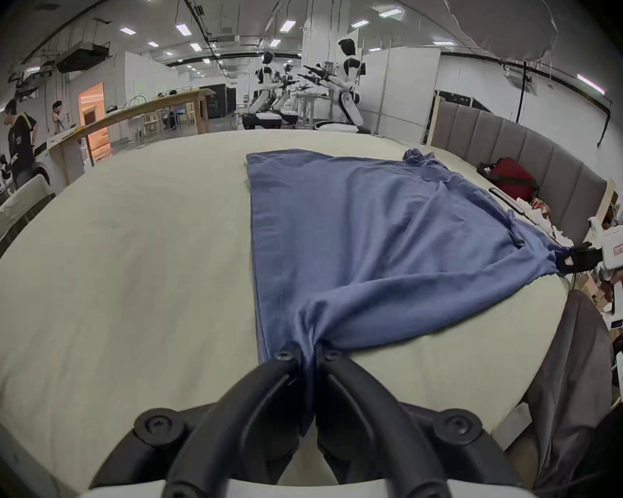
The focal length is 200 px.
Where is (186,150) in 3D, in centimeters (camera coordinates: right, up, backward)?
(-40.7, 32.9, -54.3)

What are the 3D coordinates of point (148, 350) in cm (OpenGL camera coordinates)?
(-11.5, -7.1, -10.3)

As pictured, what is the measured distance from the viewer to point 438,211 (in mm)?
279

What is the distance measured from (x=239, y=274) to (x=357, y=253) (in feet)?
0.36

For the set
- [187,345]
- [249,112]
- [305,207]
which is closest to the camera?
[187,345]

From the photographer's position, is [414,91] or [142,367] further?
[414,91]

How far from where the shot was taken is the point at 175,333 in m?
0.12

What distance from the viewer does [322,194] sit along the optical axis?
28.9 cm

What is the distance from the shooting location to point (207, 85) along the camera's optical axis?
5.11 metres

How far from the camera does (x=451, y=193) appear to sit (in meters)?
0.37

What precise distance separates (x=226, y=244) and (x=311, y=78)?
2.80 metres

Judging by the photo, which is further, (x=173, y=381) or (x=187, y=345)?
(x=187, y=345)

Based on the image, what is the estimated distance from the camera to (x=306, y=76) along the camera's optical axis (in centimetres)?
200.1

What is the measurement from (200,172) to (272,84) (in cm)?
353.3

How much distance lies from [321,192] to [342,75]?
2.50 metres

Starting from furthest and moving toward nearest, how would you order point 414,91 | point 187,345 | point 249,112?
1. point 249,112
2. point 414,91
3. point 187,345

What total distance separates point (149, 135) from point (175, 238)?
6971 mm

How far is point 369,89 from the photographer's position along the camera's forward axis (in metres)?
2.88

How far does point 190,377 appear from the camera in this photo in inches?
3.82

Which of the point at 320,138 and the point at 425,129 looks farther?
the point at 425,129

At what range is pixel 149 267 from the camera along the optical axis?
0.16 meters

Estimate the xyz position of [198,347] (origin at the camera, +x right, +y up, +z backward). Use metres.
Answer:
(-0.076, -0.066, -0.114)

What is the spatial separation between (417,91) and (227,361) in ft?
10.98
